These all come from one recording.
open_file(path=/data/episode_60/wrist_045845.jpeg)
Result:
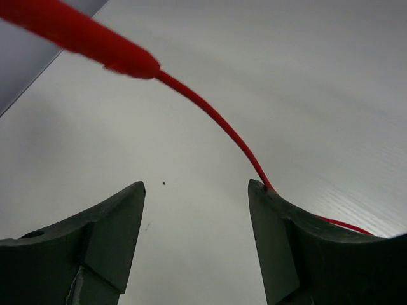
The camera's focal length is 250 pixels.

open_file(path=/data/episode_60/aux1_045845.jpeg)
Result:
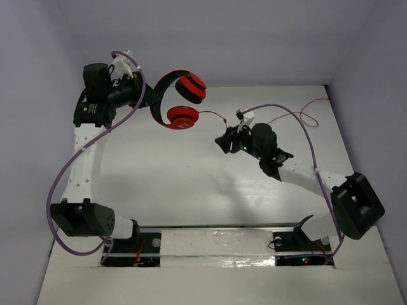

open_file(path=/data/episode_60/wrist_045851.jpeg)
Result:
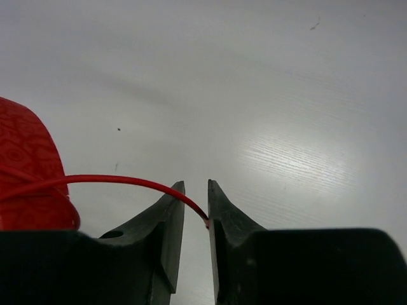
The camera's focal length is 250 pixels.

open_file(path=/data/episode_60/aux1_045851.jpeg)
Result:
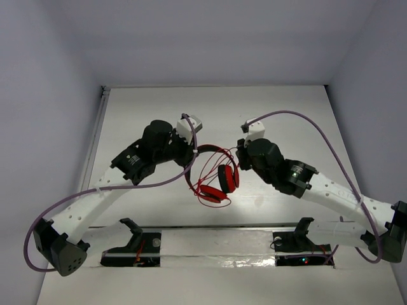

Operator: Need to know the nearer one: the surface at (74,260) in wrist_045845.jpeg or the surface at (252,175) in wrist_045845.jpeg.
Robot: the surface at (74,260) in wrist_045845.jpeg
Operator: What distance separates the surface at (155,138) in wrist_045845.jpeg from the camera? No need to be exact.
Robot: about 15 inches
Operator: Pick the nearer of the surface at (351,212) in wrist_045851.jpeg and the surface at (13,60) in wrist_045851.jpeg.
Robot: the surface at (351,212) in wrist_045851.jpeg
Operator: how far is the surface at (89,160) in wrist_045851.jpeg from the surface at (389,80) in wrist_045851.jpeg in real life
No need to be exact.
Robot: about 18 inches
